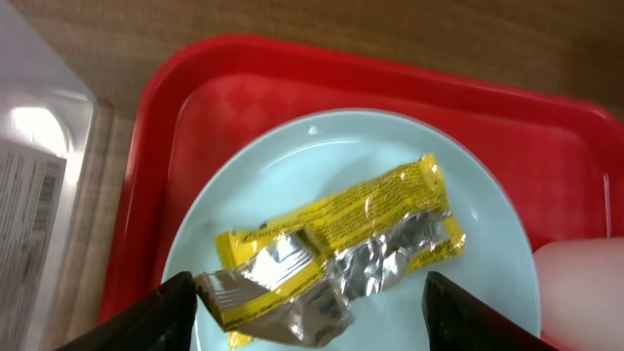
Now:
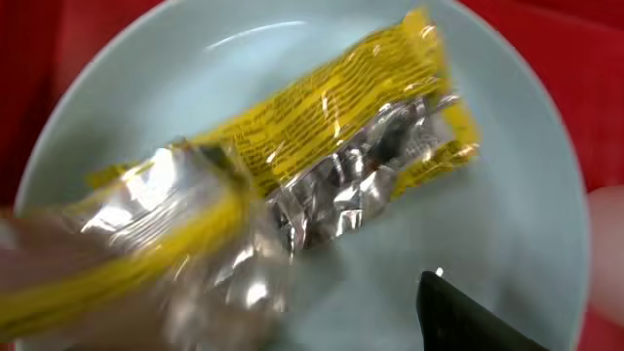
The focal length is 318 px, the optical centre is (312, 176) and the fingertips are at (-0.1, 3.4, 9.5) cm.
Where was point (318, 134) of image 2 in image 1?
[361, 226]
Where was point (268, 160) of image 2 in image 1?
[325, 238]
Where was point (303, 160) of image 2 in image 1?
[349, 242]
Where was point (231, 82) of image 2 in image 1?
[303, 180]
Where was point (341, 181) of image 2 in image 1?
[370, 258]
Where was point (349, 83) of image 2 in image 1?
[384, 196]
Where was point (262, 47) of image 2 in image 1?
[327, 156]
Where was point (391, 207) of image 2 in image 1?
[404, 280]
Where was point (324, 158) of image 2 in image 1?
[364, 243]
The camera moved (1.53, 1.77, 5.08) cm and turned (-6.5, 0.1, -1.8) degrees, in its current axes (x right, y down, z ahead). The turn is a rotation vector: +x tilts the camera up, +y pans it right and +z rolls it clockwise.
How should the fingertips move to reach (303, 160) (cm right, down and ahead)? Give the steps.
Match in image 1: (349, 242)
Lens distortion: small
Corrected for the turn = (349, 242) rotated by (6.5, -0.1, 1.8) degrees = (346, 206)
Shift in y = 206 − 160 = 46 px
Pixels from centre = 206 − 176 = 30 px
Depth = (focal length × move down − pixels from centre × move ahead) / shift = (318 × 1.77 − 30 × 5.08) / 46 = (562.86 − 152.4) / 46 = 410.46 / 46 = 8.9 cm
Right of the camera = (x − centre x) × depth / focal length = (303 − 312) × 8.9 / 318 = -0.3 cm
Down from the camera = (y − centre y) × depth / focal length = (160 − 176) × 8.9 / 318 = -0.4 cm
Offset = (right, down, depth) − fingertips = (-0.3, -0.4, 8.9) − (-0.1, 3.4, 9.5) = (-0.2, -3.8, -0.6) cm
Between the fingers? no
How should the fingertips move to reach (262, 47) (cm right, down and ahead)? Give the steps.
Match in image 1: (327, 156)
Lens distortion: small
Corrected for the turn = (327, 156) rotated by (6.5, -0.1, 1.8) degrees = (328, 120)
Shift in y = 120 − 47 = 73 px
Pixels from centre = 120 − 176 = -56 px
Depth = (focal length × move down − pixels from centre × move ahead) / shift = (318 × 1.77 − (-56) × 5.08) / 73 = (562.86 − (-284.48)) / 73 = 847.34 / 73 = 11.6 cm
Right of the camera = (x − centre x) × depth / focal length = (262 − 312) × 11.6 / 318 = -1.8 cm
Down from the camera = (y − centre y) × depth / focal length = (47 − 176) × 11.6 / 318 = -4.7 cm
Offset = (right, down, depth) − fingertips = (-1.8, -4.7, 11.6) − (-0.1, 3.4, 9.5) = (-1.7, -8.1, 2.1) cm
Between the fingers? no
